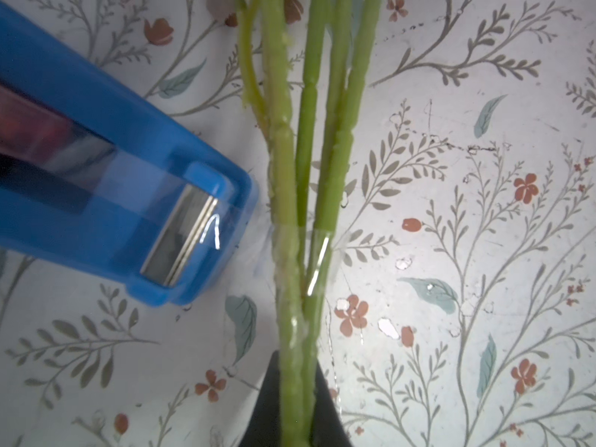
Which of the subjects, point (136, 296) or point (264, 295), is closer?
point (136, 296)

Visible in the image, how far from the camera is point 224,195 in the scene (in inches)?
2.89

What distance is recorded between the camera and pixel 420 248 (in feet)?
0.39

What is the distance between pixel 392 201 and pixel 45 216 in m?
0.12

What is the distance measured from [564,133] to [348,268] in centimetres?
13.1

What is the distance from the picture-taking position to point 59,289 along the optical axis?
0.330 feet

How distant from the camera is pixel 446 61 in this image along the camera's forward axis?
0.12 meters

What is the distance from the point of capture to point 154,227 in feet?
0.26

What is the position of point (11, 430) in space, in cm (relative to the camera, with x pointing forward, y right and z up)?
(9.9, -11.3, -7.7)

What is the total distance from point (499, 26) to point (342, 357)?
168 mm

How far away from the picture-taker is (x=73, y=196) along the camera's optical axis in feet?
0.24

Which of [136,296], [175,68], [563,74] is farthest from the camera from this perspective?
[563,74]

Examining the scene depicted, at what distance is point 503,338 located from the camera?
0.413ft

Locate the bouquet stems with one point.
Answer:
(287, 185)

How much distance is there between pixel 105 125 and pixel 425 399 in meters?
0.17

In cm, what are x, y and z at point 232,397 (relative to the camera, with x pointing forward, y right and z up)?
(11.0, -2.8, -7.1)

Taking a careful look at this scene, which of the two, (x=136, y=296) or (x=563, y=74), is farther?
(x=563, y=74)

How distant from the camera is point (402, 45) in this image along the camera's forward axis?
0.380 ft
